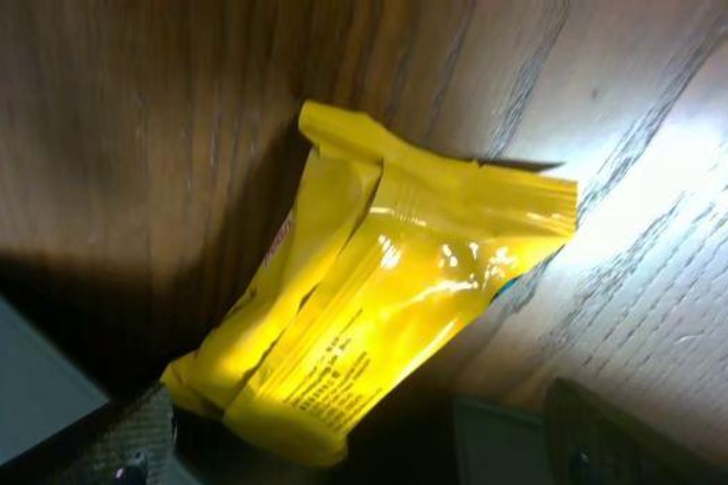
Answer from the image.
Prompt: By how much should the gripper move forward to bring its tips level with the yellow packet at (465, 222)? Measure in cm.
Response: 1.7 centimetres

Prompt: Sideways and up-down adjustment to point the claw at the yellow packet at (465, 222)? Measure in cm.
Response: Right 2.4 centimetres, up 3.7 centimetres

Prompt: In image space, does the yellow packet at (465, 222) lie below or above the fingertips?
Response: Above

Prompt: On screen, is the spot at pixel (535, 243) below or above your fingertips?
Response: Above

